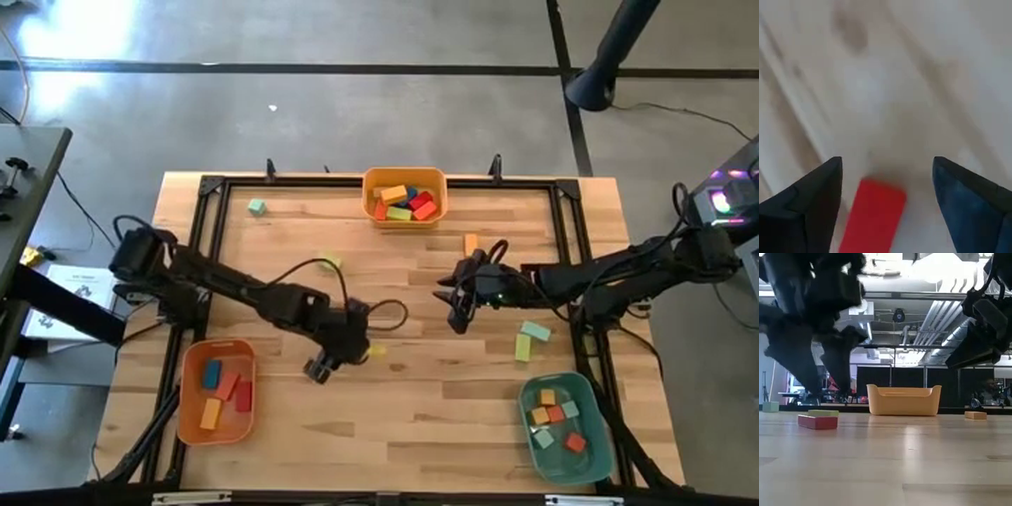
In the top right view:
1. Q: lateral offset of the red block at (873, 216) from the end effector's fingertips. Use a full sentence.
Laterally, the red block at (873, 216) lies away from the gripper tips by 8 millimetres left.
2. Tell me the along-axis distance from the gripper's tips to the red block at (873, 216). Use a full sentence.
Only counting the approach direction, the red block at (873, 216) is forward of the fingertip plane by 22 millimetres.
